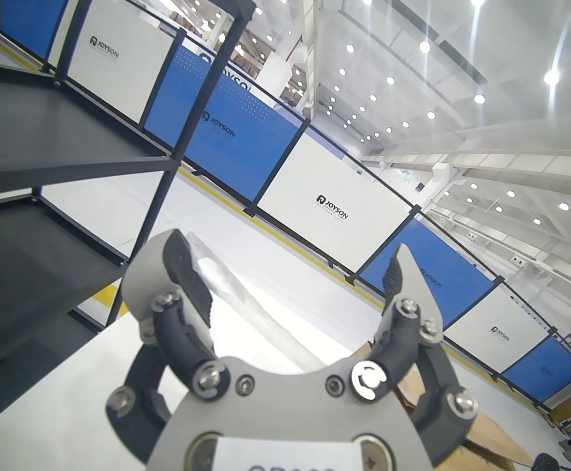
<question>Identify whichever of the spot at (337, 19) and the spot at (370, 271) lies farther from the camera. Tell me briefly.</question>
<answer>the spot at (337, 19)</answer>
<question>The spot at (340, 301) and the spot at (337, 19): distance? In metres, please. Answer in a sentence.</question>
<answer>I'd say 5.51 m.</answer>
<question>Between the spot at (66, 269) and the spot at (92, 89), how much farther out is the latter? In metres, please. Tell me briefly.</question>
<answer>Approximately 1.64 m.</answer>
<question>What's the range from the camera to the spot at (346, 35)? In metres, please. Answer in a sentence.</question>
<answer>I'd estimate 4.40 m.</answer>
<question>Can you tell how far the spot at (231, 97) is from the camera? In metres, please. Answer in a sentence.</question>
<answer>It's about 2.08 m away.</answer>
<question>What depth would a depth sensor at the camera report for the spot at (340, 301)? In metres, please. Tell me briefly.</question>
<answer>2.13 m or so.</answer>
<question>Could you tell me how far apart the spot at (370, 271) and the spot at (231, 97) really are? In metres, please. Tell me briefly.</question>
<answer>roughly 2.47 m</answer>
